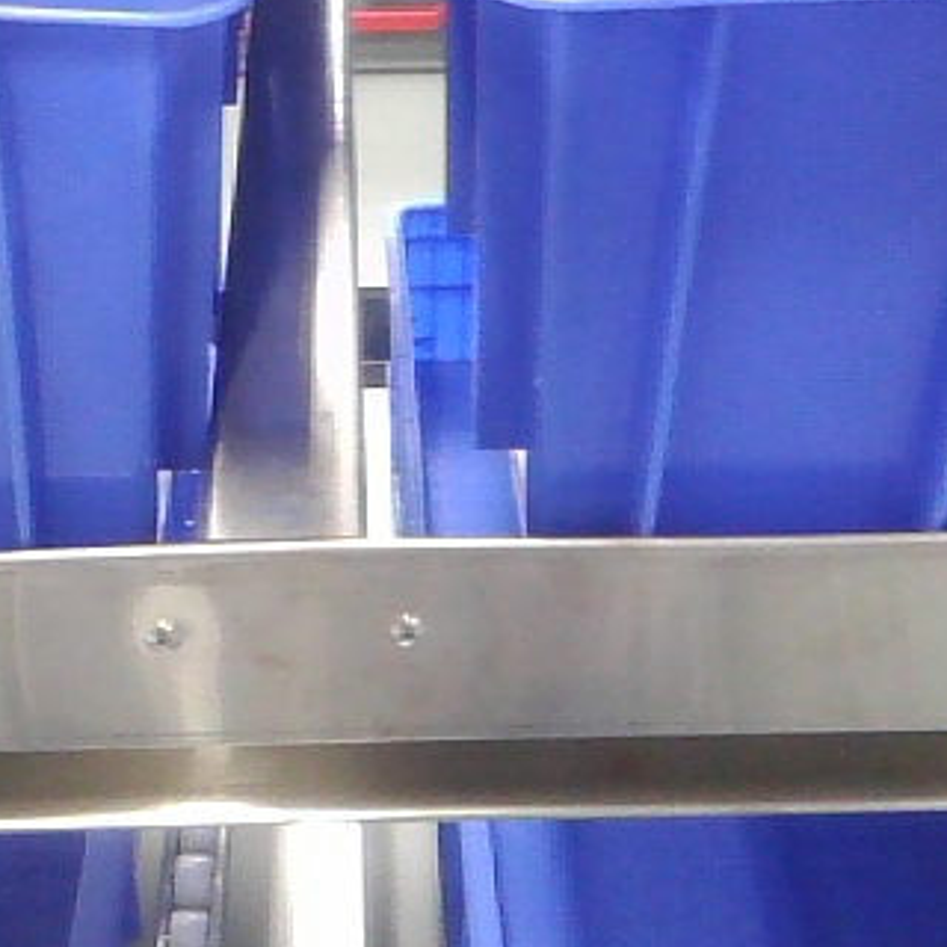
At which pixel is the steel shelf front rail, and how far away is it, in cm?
(238, 688), 35.5 cm
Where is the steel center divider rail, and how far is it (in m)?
(288, 460), 0.358 m
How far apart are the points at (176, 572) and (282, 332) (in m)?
0.090
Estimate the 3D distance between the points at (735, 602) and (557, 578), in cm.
4.3
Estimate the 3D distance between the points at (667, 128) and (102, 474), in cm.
15.0
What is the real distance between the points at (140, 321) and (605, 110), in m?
0.108
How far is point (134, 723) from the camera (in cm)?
36.1
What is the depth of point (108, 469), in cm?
33.4
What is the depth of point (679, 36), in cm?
27.5
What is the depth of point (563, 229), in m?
0.300
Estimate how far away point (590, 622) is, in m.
0.342
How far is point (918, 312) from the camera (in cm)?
31.6
